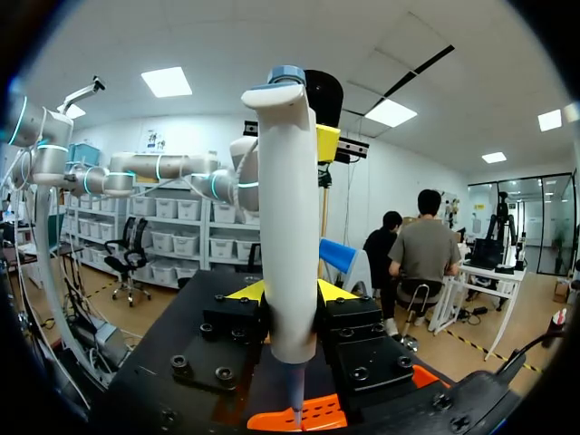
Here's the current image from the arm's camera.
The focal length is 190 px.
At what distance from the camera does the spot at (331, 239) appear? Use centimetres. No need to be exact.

292 centimetres

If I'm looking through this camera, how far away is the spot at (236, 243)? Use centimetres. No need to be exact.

218 centimetres

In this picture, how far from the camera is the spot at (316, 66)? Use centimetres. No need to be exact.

154 centimetres

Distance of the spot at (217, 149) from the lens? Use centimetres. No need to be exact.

259 centimetres

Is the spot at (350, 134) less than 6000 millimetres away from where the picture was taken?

yes

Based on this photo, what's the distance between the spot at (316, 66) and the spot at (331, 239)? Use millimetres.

2390 millimetres

